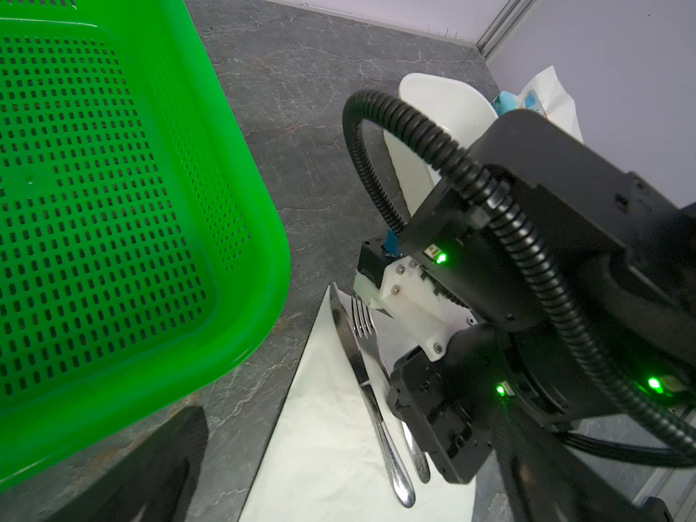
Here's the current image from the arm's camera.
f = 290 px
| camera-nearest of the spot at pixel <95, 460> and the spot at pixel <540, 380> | spot at pixel <540, 380> |
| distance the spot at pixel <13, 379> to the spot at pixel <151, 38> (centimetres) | 25 |
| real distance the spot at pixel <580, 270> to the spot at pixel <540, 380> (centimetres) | 6 |
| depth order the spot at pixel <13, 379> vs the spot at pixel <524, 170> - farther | spot at pixel <13, 379> |
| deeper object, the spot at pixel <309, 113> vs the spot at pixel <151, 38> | spot at pixel <309, 113> |
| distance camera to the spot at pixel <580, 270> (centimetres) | 10 |
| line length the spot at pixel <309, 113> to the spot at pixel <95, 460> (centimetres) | 36 |
